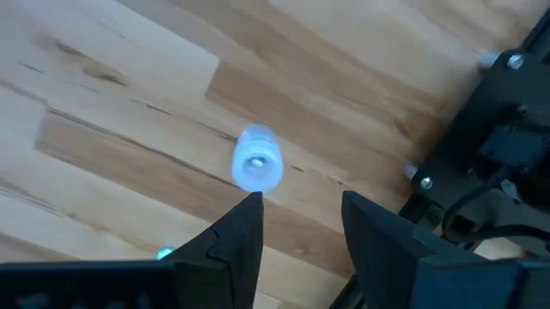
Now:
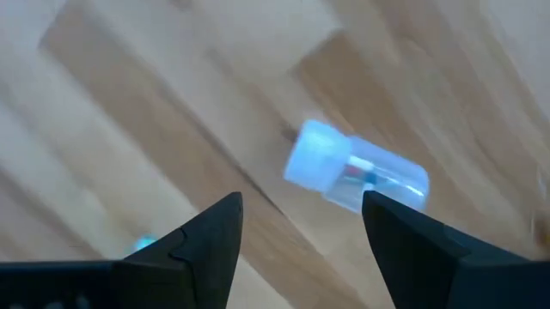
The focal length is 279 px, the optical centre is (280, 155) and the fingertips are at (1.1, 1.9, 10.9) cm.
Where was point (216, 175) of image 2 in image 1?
[195, 184]
